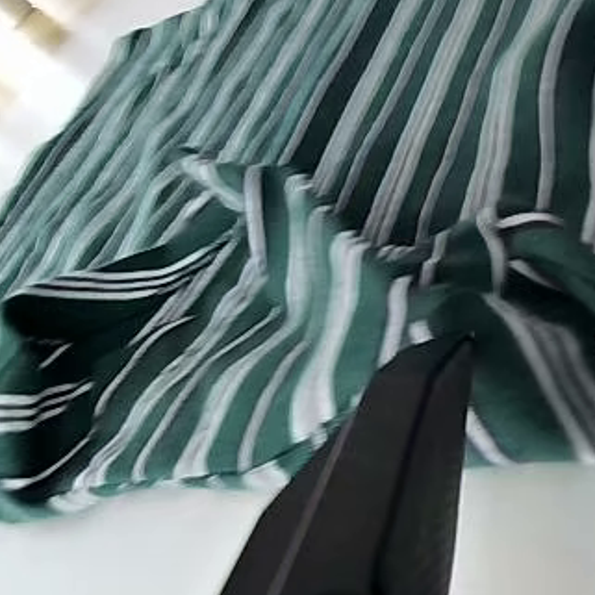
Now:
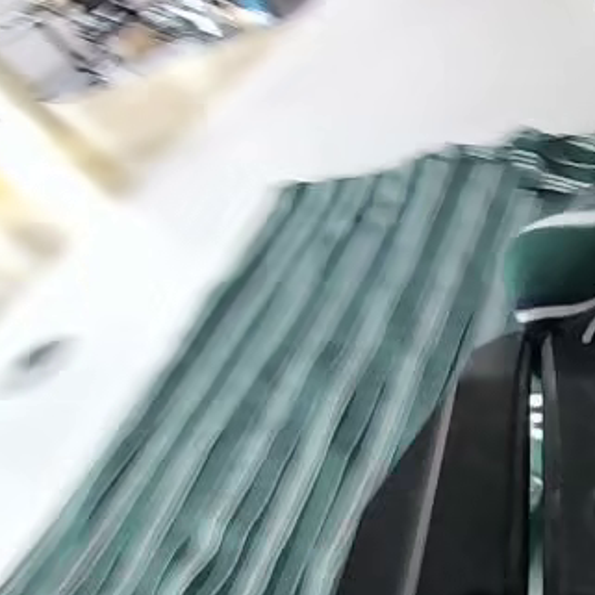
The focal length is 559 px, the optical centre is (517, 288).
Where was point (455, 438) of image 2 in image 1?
on the gripper
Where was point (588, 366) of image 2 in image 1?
on the gripper
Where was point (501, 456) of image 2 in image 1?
on the gripper
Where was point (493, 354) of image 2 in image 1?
on the gripper
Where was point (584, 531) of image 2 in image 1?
on the gripper
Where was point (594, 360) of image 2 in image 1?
on the gripper
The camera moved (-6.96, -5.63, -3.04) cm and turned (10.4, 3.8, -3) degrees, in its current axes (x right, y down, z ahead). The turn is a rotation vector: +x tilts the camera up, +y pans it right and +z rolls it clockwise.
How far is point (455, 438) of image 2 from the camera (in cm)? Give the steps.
Same point in image 1: it moves with the camera, so can't triangulate
Depth by eye: about 6.7 cm
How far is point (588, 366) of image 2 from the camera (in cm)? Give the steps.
Same point in image 1: it moves with the camera, so can't triangulate
Depth by eye: about 7.7 cm
